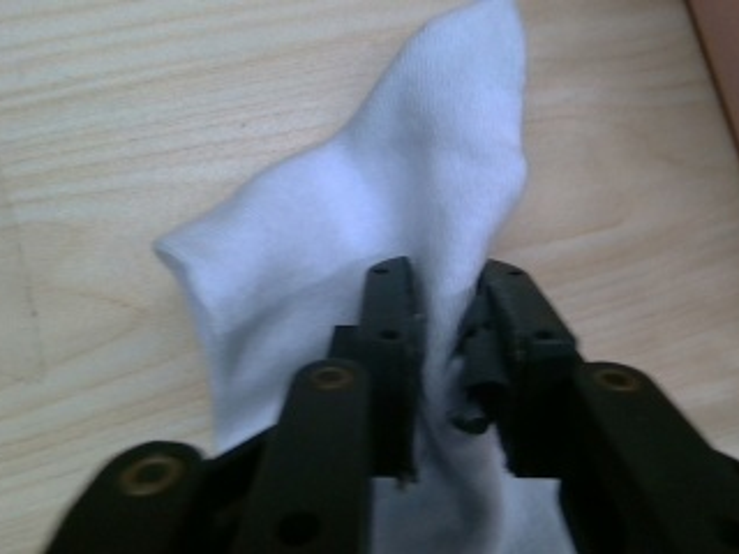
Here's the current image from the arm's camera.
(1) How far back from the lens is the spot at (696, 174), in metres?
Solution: 0.118 m
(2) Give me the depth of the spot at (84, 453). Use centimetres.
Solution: 11.3 cm
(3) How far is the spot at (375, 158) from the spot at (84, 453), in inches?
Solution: 3.5 in
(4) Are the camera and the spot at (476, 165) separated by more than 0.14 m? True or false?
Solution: false
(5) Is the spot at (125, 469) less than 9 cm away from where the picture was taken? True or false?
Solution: true
